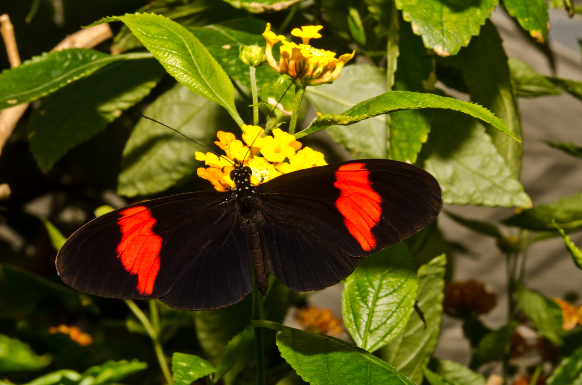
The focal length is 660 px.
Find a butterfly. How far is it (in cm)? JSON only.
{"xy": [251, 234], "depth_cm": 13.0}
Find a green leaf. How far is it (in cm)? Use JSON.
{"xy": [396, 106], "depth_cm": 10.4}
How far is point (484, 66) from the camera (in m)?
0.16
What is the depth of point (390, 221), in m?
0.12
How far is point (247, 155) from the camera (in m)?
0.13
